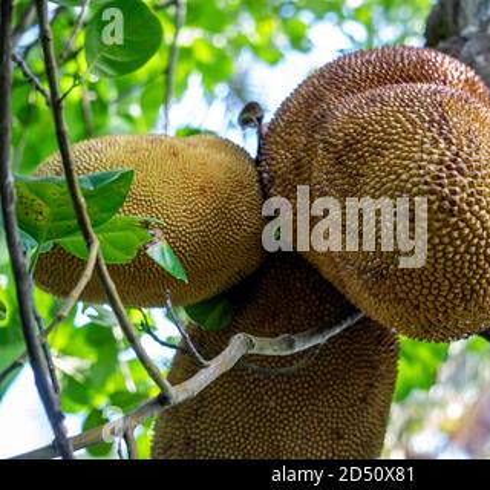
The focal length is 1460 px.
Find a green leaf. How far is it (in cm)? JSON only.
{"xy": [57, 202], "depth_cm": 133.0}
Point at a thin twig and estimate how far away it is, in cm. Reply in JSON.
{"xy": [207, 377], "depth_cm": 126.6}
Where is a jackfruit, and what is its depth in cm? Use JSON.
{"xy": [423, 161], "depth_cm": 137.2}
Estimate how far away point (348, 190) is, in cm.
144.3
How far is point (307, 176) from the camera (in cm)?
156.0
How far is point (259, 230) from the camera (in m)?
1.621
